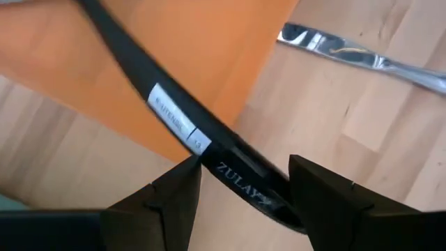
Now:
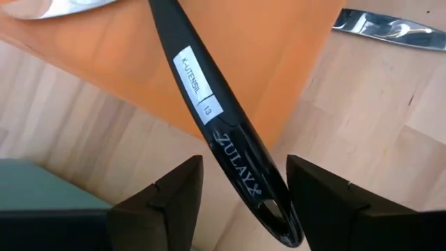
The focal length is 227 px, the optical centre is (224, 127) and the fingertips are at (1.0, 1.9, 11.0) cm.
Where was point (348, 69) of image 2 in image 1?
[293, 80]
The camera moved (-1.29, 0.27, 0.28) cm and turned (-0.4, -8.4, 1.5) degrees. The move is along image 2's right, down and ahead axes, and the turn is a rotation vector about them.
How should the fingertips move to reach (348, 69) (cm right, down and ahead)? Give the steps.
In image 1: (293, 80)
Lens distortion: small
Corrected for the turn = (293, 80) rotated by (0.4, 8.4, -1.5) degrees = (330, 73)
Shift in x = 330 - 348 = -18 px
Pixels from centre = 330 - 224 = 106 px
Depth = (focal length · move right - pixels from centre · move ahead) / shift = (227 · (-1.29) - 106 · 0.28) / (-18) = (-292.83 - 29.68) / (-18) = -322.51 / (-18) = 17.9 cm
Right of the camera = (x - centre x) · depth / focal length = (348 - 224) · 17.9 / 227 = 9.8 cm
Down from the camera = (y - centre y) · depth / focal length = (69 - 127) · 17.9 / 227 = -4.6 cm
Offset = (right, down, depth) - fingertips = (9.8, -4.6, 17.9) - (1.0, 1.9, 11.0) = (8.8, -6.5, 6.9) cm
If I closed now, would that point be between the fingertips? no
